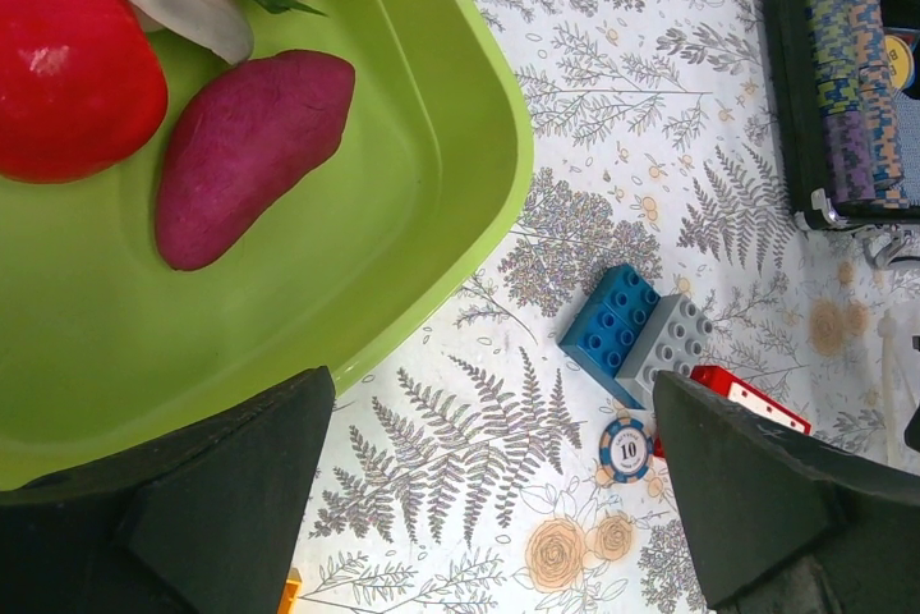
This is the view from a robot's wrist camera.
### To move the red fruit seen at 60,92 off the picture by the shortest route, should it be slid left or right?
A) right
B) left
B

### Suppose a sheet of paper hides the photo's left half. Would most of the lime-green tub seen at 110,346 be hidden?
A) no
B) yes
B

